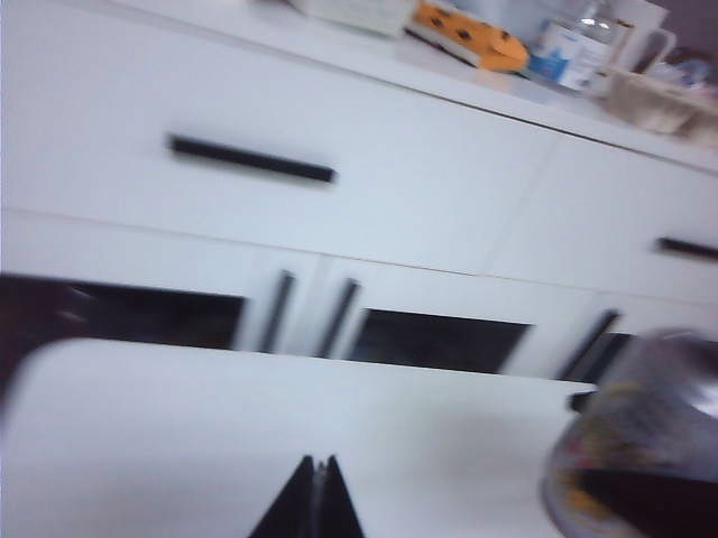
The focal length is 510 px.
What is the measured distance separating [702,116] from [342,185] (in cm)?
44.0

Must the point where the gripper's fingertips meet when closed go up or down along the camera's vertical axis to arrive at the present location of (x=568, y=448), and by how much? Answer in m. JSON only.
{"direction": "down", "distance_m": 0.051}

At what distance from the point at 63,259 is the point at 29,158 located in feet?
0.341

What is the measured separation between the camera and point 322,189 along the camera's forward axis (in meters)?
0.507

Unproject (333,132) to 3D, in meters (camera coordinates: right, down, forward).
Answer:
(-0.032, -0.128, 0.473)

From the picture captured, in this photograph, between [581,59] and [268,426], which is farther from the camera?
[581,59]

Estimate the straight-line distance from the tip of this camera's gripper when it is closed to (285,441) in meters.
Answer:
0.414

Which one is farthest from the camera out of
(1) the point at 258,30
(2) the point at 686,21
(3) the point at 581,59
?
(2) the point at 686,21

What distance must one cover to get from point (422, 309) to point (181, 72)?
38.3cm

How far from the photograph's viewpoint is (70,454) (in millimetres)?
406

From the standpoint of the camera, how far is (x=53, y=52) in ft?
1.256

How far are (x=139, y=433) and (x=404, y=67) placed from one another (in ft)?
1.298

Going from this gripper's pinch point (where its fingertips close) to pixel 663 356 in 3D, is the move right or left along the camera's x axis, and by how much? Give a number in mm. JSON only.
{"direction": "right", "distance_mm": 138}

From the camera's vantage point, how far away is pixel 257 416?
0.496 m

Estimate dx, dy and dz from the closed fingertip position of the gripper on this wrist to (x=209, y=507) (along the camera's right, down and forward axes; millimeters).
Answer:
(-118, 151, 314)

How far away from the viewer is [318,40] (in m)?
0.425

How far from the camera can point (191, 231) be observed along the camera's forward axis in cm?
50.0

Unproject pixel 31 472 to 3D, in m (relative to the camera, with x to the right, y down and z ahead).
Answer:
(-0.255, 0.153, 0.385)

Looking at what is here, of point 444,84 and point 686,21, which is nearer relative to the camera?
point 444,84

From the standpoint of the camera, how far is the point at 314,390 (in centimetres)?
54.7

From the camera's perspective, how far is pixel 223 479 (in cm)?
43.3

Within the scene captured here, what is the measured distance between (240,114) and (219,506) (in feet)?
1.073

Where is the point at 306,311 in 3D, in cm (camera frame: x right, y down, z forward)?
(-7.3, 4.8, 59.9)

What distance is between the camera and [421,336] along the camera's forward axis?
67.6 centimetres

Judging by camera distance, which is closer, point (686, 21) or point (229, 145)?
point (229, 145)

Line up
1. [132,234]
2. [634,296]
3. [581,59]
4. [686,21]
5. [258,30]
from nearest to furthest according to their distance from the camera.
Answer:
[258,30], [132,234], [581,59], [634,296], [686,21]

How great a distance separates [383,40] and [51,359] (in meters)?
0.442
